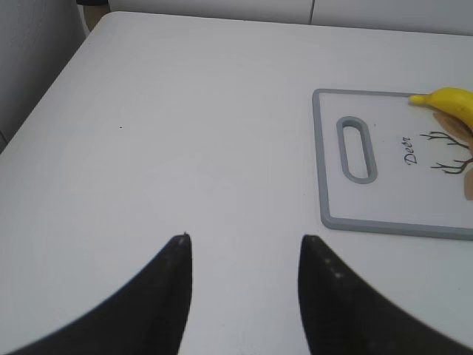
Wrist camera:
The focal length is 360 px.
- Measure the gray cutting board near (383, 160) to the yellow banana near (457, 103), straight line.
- 13.3 cm
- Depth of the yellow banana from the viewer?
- 47.1 cm
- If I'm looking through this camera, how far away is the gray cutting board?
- 44.1 cm
